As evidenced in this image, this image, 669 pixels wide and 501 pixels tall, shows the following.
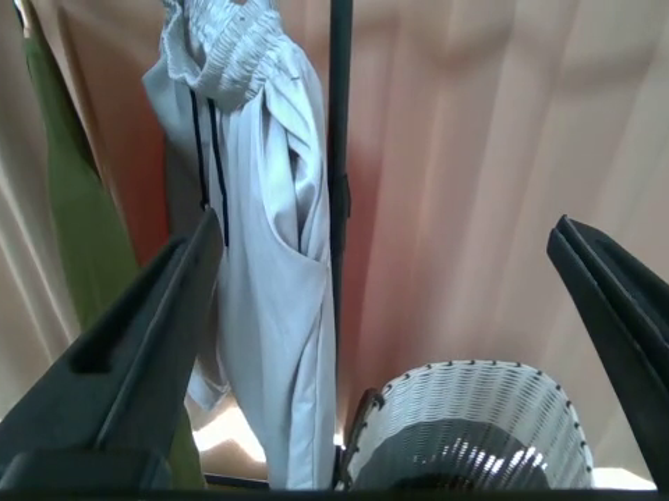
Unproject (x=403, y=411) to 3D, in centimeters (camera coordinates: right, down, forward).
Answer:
(13.1, 30.4, 85.3)

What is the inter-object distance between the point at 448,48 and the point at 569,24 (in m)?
0.15

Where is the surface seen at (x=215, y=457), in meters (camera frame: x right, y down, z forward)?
(-0.257, 0.449, 0.993)

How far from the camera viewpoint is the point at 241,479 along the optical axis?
988 millimetres

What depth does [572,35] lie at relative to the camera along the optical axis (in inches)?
22.14

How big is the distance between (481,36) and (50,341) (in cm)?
94.4

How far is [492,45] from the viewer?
0.57 metres

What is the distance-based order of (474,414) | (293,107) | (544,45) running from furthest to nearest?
1. (474,414)
2. (544,45)
3. (293,107)

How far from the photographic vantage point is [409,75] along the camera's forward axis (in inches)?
23.51

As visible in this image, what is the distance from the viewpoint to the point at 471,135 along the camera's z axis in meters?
0.65

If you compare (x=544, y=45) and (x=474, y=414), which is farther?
(x=474, y=414)

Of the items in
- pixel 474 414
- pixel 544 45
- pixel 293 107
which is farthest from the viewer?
pixel 474 414

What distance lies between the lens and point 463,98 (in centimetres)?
61.6

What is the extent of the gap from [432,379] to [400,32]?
1.940 ft

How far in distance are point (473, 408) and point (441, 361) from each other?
111mm

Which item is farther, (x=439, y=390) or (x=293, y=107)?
(x=439, y=390)

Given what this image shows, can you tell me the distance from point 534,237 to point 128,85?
2.108 feet

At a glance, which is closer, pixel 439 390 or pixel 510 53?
pixel 510 53

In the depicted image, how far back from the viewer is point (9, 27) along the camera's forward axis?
57.4cm

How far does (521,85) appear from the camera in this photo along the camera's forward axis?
1.980ft

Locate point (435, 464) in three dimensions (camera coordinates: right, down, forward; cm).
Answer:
(20.2, 42.5, 89.1)

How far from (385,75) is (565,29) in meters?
0.23

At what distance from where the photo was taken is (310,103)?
1.037 feet
